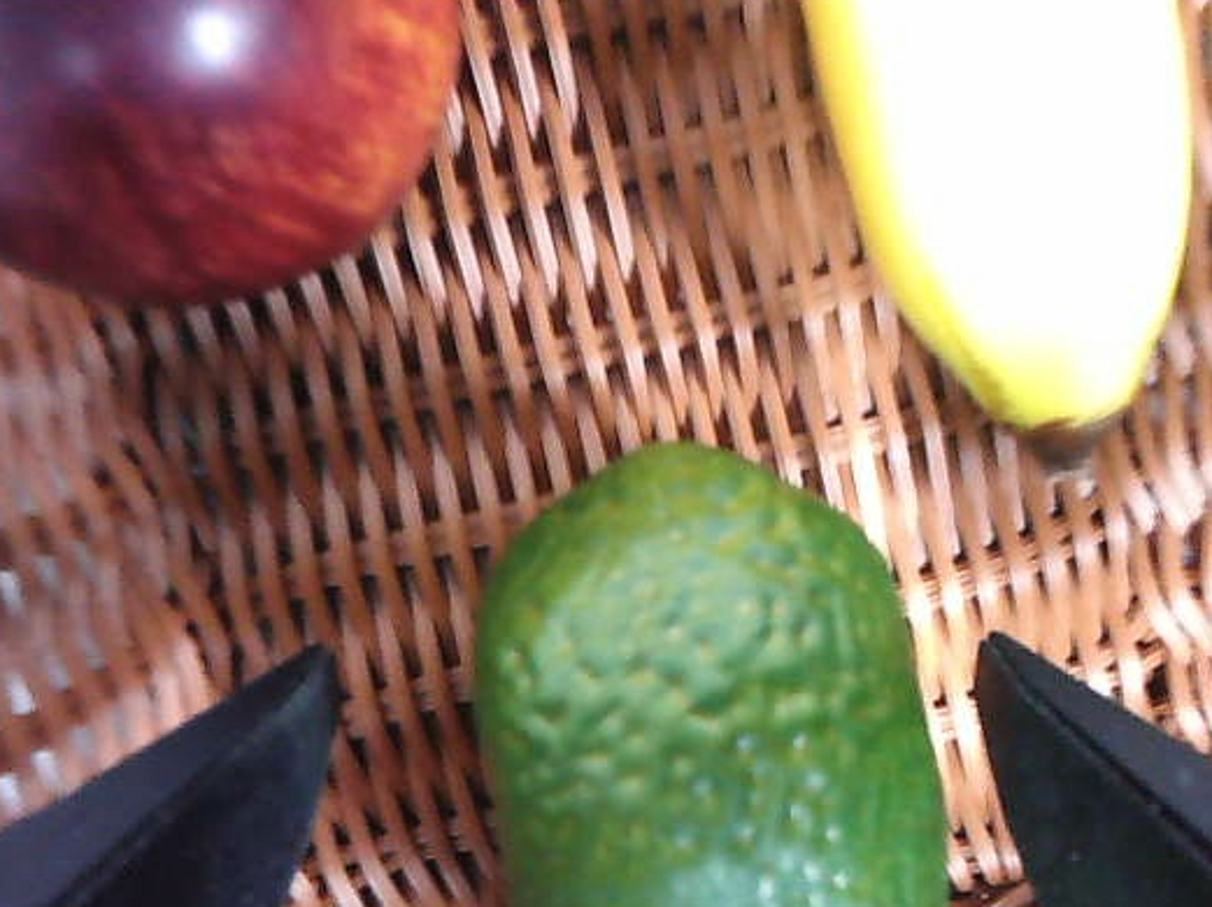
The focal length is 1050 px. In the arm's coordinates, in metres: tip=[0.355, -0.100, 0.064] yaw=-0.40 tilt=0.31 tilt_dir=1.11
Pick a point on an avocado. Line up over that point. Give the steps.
Avocado: at (703, 733)
Going straight down, the gripper lands at: (670, 669)
Offset right in the picture ≈ 0.003 m
Offset up in the picture ≈ -0.002 m
Picture right, in the arm's axes = (cos(yaw), sin(yaw)) = (cos(-0.40), sin(-0.40)) = (0.921, -0.389)
Picture up, in the arm's axes = (-sin(yaw), cos(yaw)) = (0.389, 0.921)
Move = offset right · picture right + offset up · picture up = 0.003 · (0.921, -0.389) + (-0.002) · (0.389, 0.921) = (0.002, -0.003) m
New position = tip + move = (0.355, -0.100) + (0.002, -0.003) = (0.357, -0.103) m
Distance to move = √(0.002² + (-0.003)²) = 0.004 m
Lined up before the move (within 0.02 m)? 0.004 < 0.02, so yes
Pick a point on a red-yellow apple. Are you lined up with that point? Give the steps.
Red-yellow apple: at (182, 63)
Going straight down, the gripper lands at: (670, 669)
Offset right in the picture ≈ -0.043 m
Offset up in the picture ≈ 0.062 m
Picture right, in the arm's axes = (cos(yaw), sin(yaw)) = (cos(-0.40), sin(-0.40)) = (0.921, -0.389)
Picture up, in the arm's axes = (-sin(yaw), cos(yaw)) = (0.389, 0.921)
Move = offset right · picture right + offset up · picture up = -0.043 · (0.921, -0.389) + 0.062 · (0.389, 0.921) = (-0.015, 0.074) m
New position = tip + move = (0.355, -0.100) + (-0.015, 0.074) = (0.340, -0.026) m
Distance to move = √((-0.015)² + 0.074²) = 0.076 m
Lined up (within 0.02 m)? 0.076 ≥ 0.02, so no
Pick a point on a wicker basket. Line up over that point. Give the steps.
Wicker basket: at (157, 501)
Going straight down, the gripper lands at: (670, 669)
Offset right in the picture ≈ -0.070 m
Offset up in the picture ≈ 0.017 m
Picture right, in the arm's axes = (cos(yaw), sin(yaw)) = (cos(-0.40), sin(-0.40)) = (0.921, -0.389)
Picture up, in the arm's axes = (-sin(yaw), cos(yaw)) = (0.389, 0.921)
Move = offset right · picture right + offset up · picture up = -0.070 · (0.921, -0.389) + 0.017 · (0.389, 0.921) = (-0.058, 0.043) m
New position = tip + move = (0.355, -0.100) + (-0.058, 0.043) = (0.297, -0.057) m
Distance to move = √((-0.058)² + 0.043²) = 0.072 m
Lined up before the move (within 0.02 m)? 0.072 ≥ 0.02, so no
